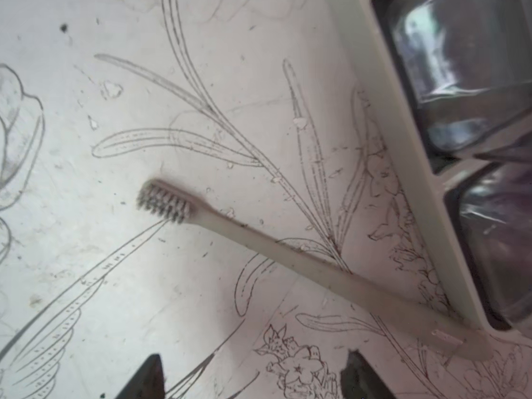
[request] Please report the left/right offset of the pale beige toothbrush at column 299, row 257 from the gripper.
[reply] Right: 1.9 centimetres
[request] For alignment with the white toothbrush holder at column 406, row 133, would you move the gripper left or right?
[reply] Right
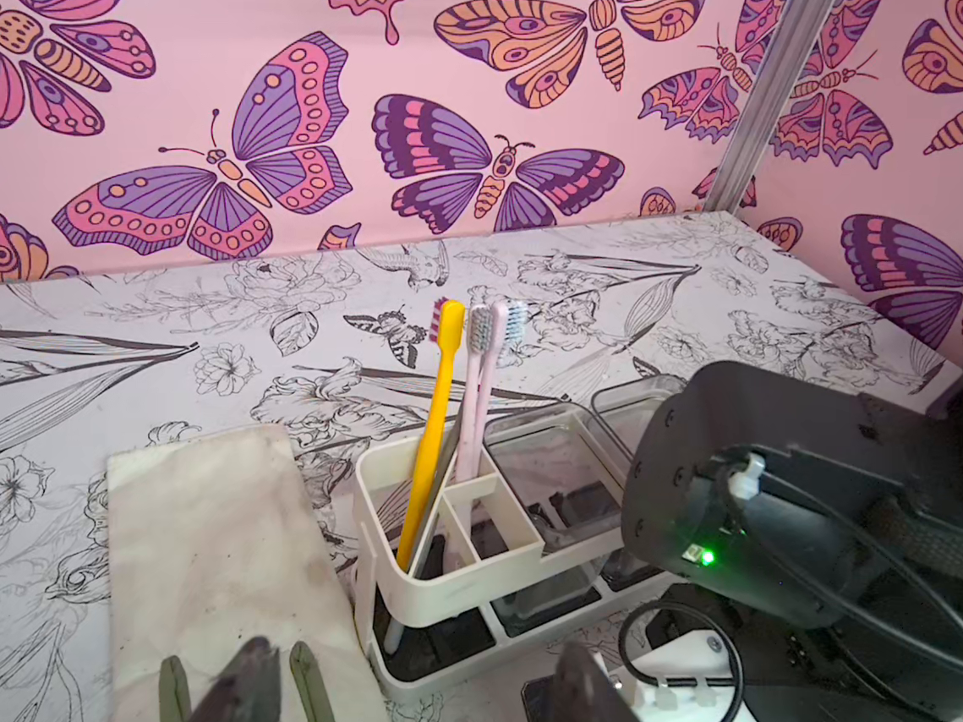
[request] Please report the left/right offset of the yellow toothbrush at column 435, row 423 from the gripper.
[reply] Right: 0.9 centimetres
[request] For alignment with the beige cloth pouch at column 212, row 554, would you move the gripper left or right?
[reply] Left
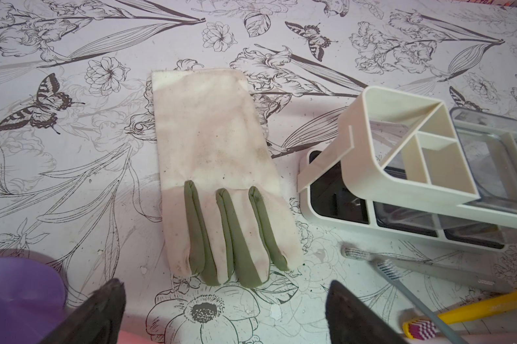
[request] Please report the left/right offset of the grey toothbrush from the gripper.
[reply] Right: 18.9 centimetres
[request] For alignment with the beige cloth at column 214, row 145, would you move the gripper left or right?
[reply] Left
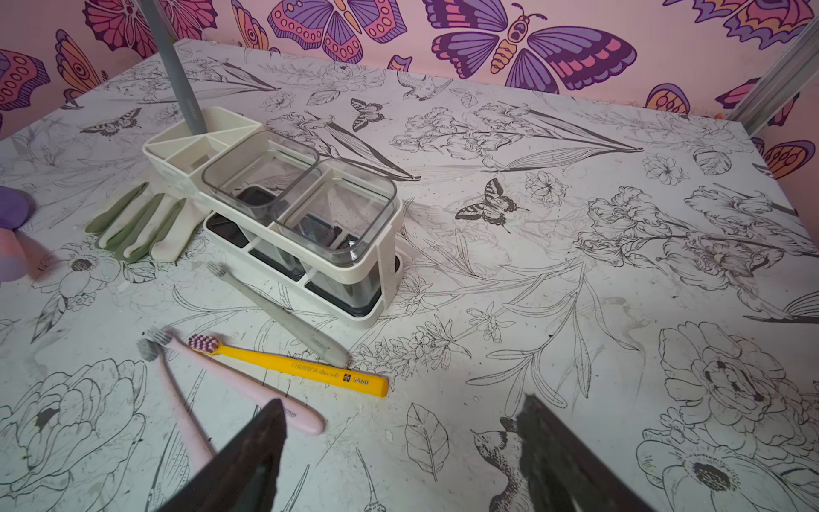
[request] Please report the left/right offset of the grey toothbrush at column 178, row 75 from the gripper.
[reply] Left: 18.9 centimetres
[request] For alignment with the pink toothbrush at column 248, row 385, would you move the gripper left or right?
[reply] Left
